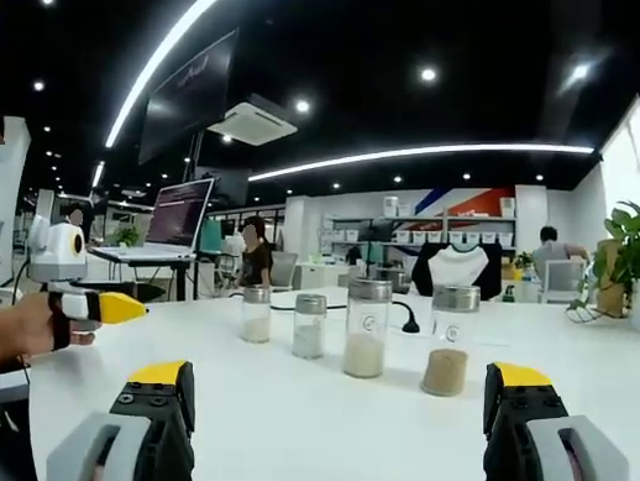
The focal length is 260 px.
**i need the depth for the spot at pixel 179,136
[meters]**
Somewhere near 0.727 meters.

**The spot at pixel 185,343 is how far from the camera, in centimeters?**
It's 34.8 centimeters away.

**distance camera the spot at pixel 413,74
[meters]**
It's about 2.373 meters away.

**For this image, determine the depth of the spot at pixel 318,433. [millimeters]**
I'd estimate 173 millimeters.

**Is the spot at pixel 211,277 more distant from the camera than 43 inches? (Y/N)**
Y

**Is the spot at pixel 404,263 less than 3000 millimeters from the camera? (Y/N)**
N

